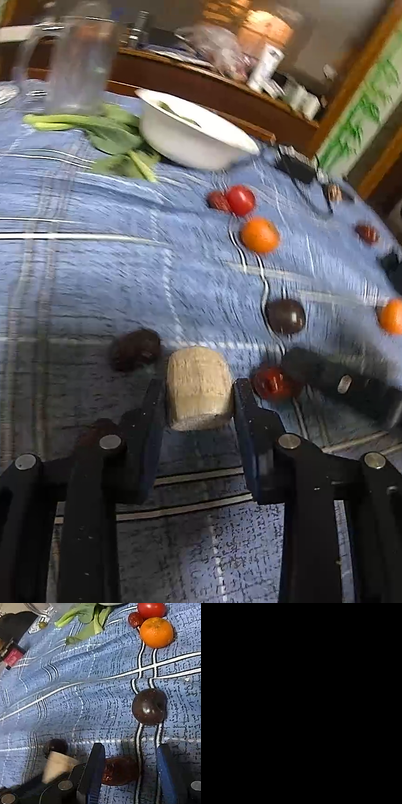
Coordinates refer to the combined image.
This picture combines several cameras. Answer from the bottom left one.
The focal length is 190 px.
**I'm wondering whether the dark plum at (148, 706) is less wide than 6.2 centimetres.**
Yes

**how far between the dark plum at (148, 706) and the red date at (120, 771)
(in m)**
Straight line: 0.049 metres.

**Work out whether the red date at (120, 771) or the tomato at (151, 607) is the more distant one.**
The tomato, by depth.

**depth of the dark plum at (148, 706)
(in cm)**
13.5 centimetres from the camera.

